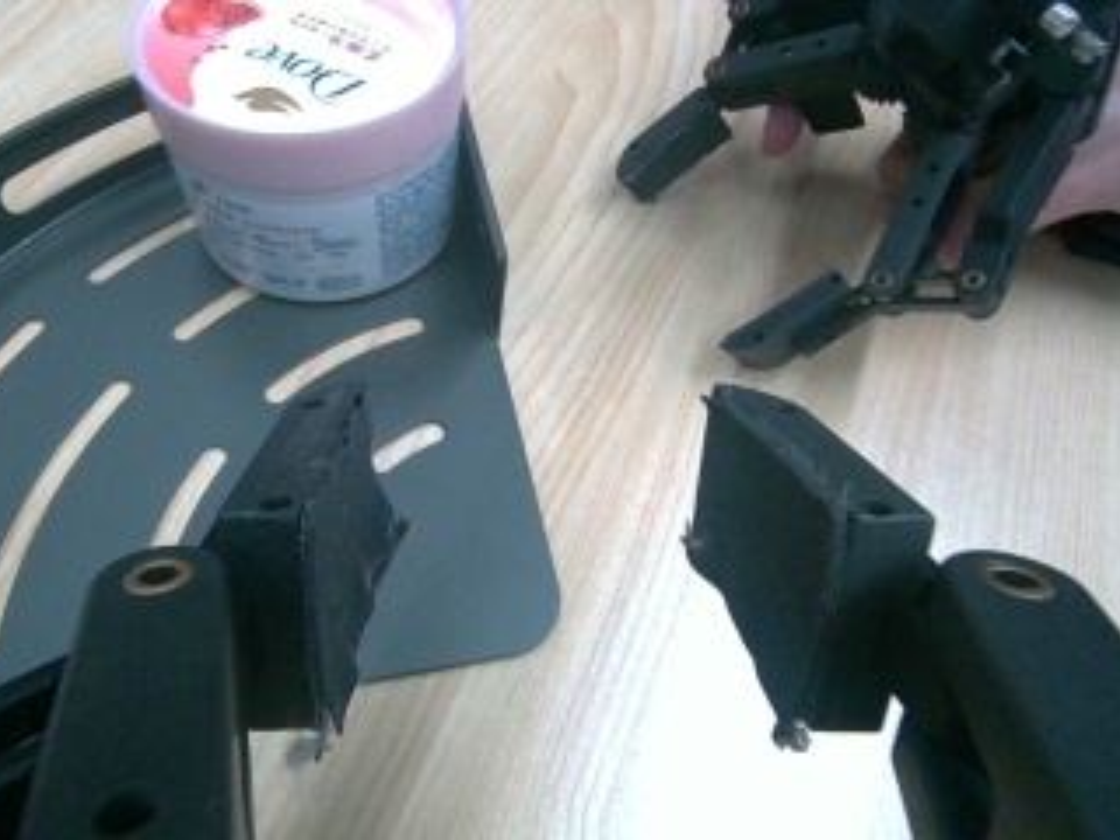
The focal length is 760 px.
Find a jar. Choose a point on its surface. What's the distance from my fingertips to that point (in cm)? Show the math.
Where the fingertips would meet: at (534, 471), depth ≈ 11.4 cm
Jar: at (299, 141), depth ≈ 19.6 cm
Forward = object depth - fingertip depth = 19.6 - 11.4 = 8.2 cm
Right of the fingertips ≈ -5.4 cm
Down from the fingertips ≈ -8.0 cm
Straight-line distance = √(forward² + right² + down²) = √(8.2² + (-5.4)² + (-8.0)²) = 12.7 cm
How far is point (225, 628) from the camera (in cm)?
6.4
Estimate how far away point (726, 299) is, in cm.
26.6
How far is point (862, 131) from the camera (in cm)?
31.5
